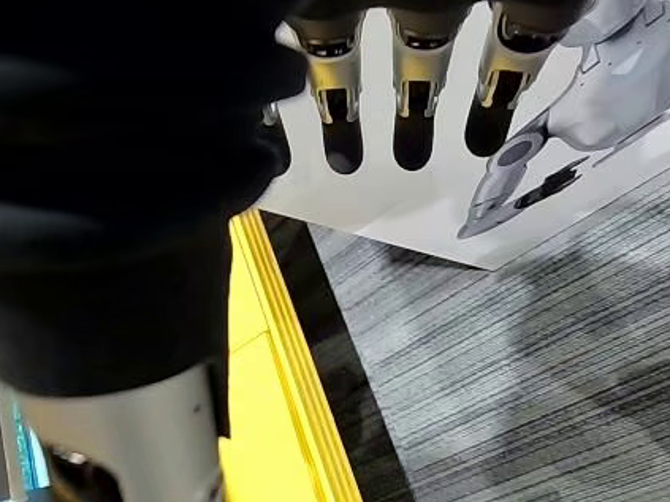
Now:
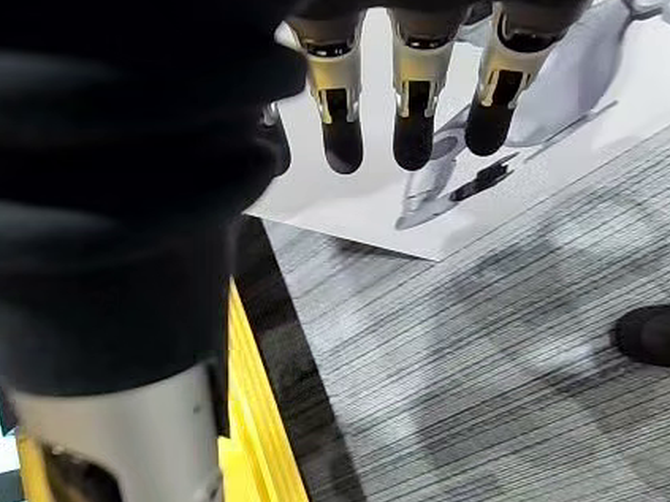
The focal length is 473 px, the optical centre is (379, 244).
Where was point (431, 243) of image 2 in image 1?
[488, 251]
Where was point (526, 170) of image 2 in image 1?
[595, 174]
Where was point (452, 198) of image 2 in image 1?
[517, 205]
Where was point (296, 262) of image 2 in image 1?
[345, 274]
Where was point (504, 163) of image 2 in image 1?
[573, 168]
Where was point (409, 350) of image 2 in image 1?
[463, 362]
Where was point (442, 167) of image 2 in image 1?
[512, 172]
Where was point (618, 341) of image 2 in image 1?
out of view
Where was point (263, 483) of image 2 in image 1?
[324, 496]
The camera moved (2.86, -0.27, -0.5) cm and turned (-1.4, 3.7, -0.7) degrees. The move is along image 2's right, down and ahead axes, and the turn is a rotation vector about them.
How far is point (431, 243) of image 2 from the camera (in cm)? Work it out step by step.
Same point in image 1: (488, 251)
Lens distortion: small
Corrected for the turn = (488, 251) rotated by (1.4, -3.7, 0.7) degrees = (456, 241)
Disparity in x = 456 - 431 = 25 px
Pixels from centre = 456 - 379 = 77 px
Depth = (focal length * move right - pixels from centre * move ahead) / disparity = (473 * 2.86 - 77 * (-0.5)) / 25 = (1352.78 - (-38.5)) / 25 = 1391.28 / 25 = 55.7 cm
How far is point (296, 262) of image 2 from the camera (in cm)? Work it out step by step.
Same point in image 1: (345, 274)
Lens distortion: small
Corrected for the turn = (345, 274) rotated by (1.4, -3.7, 0.7) degrees = (314, 262)
Disparity in x = 314 - 296 = 18 px
Pixels from centre = 314 - 379 = -65 px
Depth = (focal length * move right - pixels from centre * move ahead) / disparity = (473 * 2.86 - (-65) * (-0.5)) / 18 = (1352.78 - 32.5) / 18 = 1320.28 / 18 = 73.3 cm
